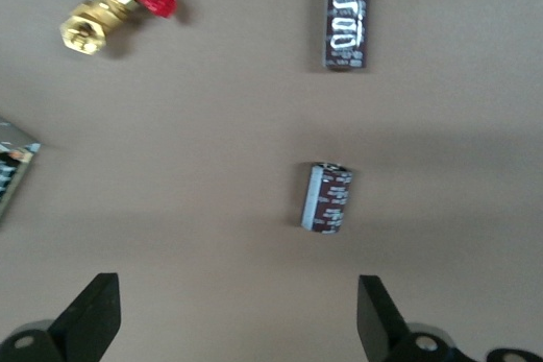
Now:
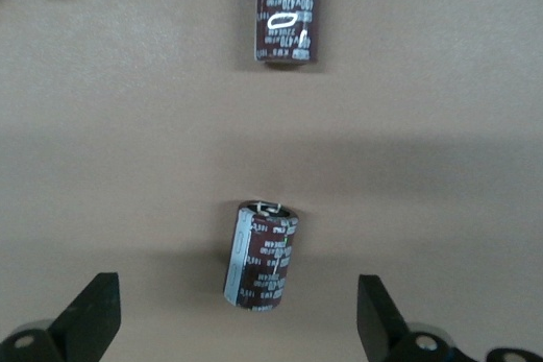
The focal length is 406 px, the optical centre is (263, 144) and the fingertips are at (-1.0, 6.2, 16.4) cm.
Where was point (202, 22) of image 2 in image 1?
[285, 39]
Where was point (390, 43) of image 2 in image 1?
[416, 51]
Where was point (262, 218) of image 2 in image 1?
[328, 171]
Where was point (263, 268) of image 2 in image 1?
[329, 205]
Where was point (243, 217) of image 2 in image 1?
[315, 171]
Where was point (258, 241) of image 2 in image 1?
[326, 186]
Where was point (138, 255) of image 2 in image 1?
[236, 206]
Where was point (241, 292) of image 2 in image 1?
[314, 221]
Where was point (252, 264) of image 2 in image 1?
[322, 202]
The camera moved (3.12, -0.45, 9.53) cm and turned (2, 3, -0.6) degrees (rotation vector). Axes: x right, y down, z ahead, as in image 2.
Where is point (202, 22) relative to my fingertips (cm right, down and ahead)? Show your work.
Same point in image 1: (285, 39)
Lens distortion: small
With the camera's turn undone = (285, 39) rotated by (-2, -3, 0.6) degrees = (265, 54)
Shift in x = 265 - 202 = 63 px
Pixels from centre = 265 - 263 = 2 px
Depth = (focal length × move right - pixels from centre × move ahead) / shift = (406 × 3.12 - 2 × 9.53) / 63 = (1266.72 - 19.06) / 63 = 1247.66 / 63 = 19.8 cm
Right of the camera = (x - centre x) × depth / focal length = (202 - 263) × 19.8 / 406 = -3.0 cm
Down from the camera = (y - centre y) × depth / focal length = (22 - 144) × 19.8 / 406 = -5.9 cm
From the fingertips = (right, down, depth) - fingertips = (-3.0, -5.9, 19.8) - (-1.0, 6.2, 16.4) = (-2.0, -12.1, 3.4) cm
Is that point where the fingertips would close? no
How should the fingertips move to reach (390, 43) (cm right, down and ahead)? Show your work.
Same point in image 1: (416, 51)
Lens distortion: small
With the camera's turn undone = (416, 51) rotated by (-2, -3, 0.6) degrees = (392, 69)
Shift in y = 69 - 43 = 26 px
Pixels from centre = 69 - 144 = -75 px
Depth = (focal length × move down - pixels from centre × move ahead) / shift = (406 × (-0.45) - (-75) × 9.53) / 26 = (-182.7 - (-714.75)) / 26 = 532.05 / 26 = 20.5 cm
Right of the camera = (x - centre x) × depth / focal length = (390 - 263) × 20.5 / 406 = 6.4 cm
Down from the camera = (y - centre y) × depth / focal length = (43 - 144) × 20.5 / 406 = -5.1 cm
From the fingertips = (right, down, depth) - fingertips = (6.4, -5.1, 20.5) - (-1.0, 6.2, 16.4) = (7.4, -11.3, 4.1) cm
Is that point where the fingertips would close? no
